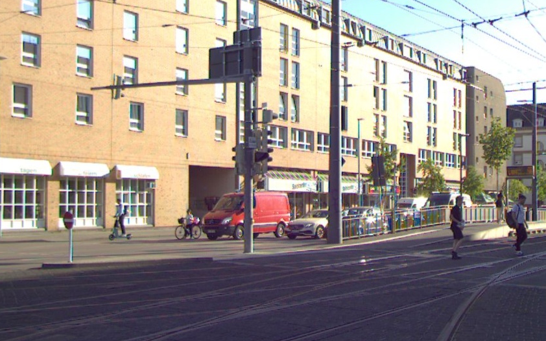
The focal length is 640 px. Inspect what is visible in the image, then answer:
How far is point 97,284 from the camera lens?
12.0 metres

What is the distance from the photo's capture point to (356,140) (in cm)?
6322

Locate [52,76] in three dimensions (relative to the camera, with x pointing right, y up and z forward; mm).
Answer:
(-12441, 5139, 37480)

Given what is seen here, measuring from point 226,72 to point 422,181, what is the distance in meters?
44.9

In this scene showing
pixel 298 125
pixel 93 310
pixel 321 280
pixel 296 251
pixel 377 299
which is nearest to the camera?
pixel 93 310

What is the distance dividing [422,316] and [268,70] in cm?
4504

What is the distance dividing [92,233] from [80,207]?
4322 millimetres

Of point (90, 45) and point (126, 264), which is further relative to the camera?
point (90, 45)

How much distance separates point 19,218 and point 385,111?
42.2 m

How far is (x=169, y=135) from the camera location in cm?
4418

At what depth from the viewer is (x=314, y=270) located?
47.2 ft

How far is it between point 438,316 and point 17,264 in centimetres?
1157

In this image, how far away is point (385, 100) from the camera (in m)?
68.2

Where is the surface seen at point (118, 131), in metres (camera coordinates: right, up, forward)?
(-9.58, 2.32, 40.89)

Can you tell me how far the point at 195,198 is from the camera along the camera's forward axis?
169 ft

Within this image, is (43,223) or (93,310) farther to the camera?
(43,223)

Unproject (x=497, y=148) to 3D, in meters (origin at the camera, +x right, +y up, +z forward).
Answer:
(12.83, 1.21, 35.58)

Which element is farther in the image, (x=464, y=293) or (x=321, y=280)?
(x=321, y=280)

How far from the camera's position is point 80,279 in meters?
13.0

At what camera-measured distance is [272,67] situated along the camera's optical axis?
53035 millimetres

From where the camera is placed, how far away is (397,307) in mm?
9404

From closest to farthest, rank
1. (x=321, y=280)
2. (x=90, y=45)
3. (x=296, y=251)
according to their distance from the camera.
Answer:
1. (x=321, y=280)
2. (x=296, y=251)
3. (x=90, y=45)

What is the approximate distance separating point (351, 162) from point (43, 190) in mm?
32908
